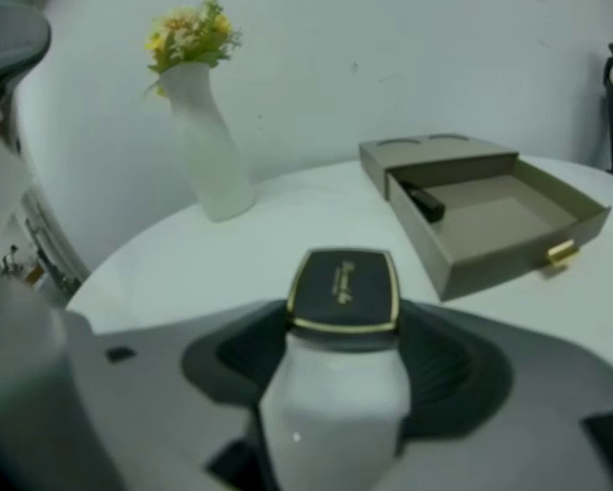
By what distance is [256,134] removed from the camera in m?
0.427

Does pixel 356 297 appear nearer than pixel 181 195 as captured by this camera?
Yes

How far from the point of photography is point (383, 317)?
93 mm

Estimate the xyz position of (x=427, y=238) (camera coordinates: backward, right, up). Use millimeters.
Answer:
(-125, 90, 3)

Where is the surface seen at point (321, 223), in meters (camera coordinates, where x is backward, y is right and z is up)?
(-0.240, 0.019, 0.028)

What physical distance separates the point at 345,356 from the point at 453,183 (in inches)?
10.57

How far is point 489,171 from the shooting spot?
0.630ft

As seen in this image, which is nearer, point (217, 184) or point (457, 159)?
point (457, 159)

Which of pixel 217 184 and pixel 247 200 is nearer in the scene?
pixel 217 184

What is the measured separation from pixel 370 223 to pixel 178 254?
0.275 meters

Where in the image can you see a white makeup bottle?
[336, 411]

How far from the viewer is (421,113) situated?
320 mm

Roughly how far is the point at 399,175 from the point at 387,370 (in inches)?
8.45

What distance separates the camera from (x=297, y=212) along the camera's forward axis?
0.278 meters

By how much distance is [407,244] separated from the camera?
0.557ft

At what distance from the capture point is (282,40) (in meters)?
0.273

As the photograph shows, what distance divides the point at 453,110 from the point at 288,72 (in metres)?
0.410

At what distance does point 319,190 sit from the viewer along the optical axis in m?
0.318

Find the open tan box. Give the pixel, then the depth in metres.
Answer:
(489, 215), 0.157 metres
